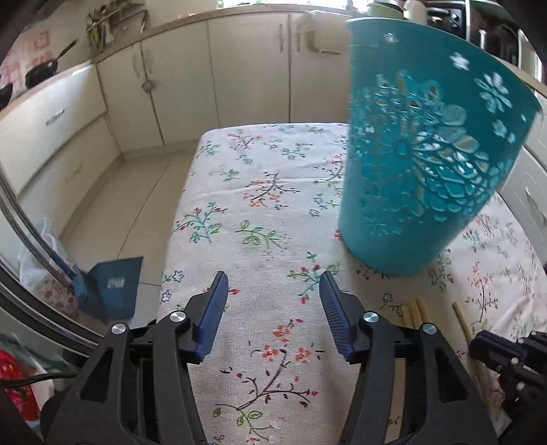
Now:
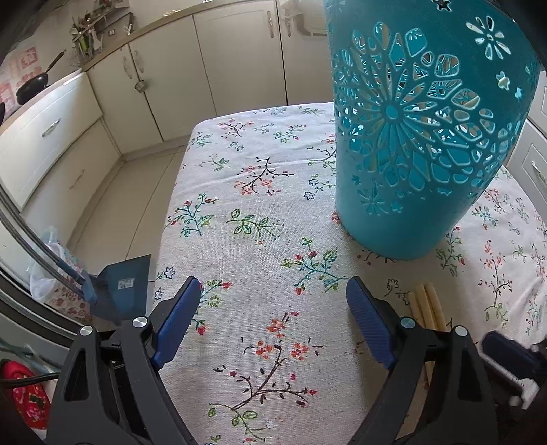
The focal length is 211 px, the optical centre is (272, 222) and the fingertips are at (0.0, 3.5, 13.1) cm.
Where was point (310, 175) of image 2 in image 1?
[315, 193]
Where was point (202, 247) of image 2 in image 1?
[211, 254]
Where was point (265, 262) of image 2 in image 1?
[272, 272]
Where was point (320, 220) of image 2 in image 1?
[324, 236]
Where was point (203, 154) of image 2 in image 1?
[212, 163]
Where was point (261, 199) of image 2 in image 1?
[269, 213]
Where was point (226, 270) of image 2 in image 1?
[235, 278]
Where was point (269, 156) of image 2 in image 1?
[278, 172]
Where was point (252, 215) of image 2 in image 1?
[261, 227]
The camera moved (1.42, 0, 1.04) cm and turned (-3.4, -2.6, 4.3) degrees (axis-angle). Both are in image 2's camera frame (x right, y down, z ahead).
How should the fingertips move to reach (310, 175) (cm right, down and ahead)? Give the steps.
In image 1: (315, 193)
Lens distortion: small
With the camera's turn undone = (315, 193) rotated by (3.4, 2.6, -4.3) degrees = (323, 176)
Parallax in x = 323 - 310 = 13 px
Pixels from centre = 323 - 272 = 51 px
Depth = (focal length × move right - pixels from centre × move ahead) / parallax = (211 × 1.42 - 51 × 1.04) / 13 = (299.62 - 53.04) / 13 = 246.58 / 13 = 19.0 cm
Right of the camera ≈ 3.5 cm
Down from the camera ≈ -4.4 cm
Offset = (right, down, depth) - fingertips = (3.5, -4.4, 19.0) - (0.0, 3.5, 13.1) = (3.5, -7.9, 5.9) cm
Is that point where the fingertips would close? no
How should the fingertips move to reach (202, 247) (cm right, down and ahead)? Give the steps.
In image 1: (211, 254)
Lens distortion: small
With the camera's turn undone = (211, 254) rotated by (3.4, 2.6, -4.3) degrees = (224, 245)
Parallax in x = 224 - 202 = 22 px
Pixels from centre = 224 - 272 = -48 px
Depth = (focal length × move right - pixels from centre × move ahead) / parallax = (211 × 1.42 - (-48) × 1.04) / 22 = (299.62 - (-49.92)) / 22 = 349.54 / 22 = 15.9 cm
Right of the camera ≈ -5.5 cm
Down from the camera ≈ 1.9 cm
Offset = (right, down, depth) - fingertips = (-5.5, 1.9, 15.9) - (0.0, 3.5, 13.1) = (-5.5, -1.6, 2.8) cm
Is that point where the fingertips would close? no
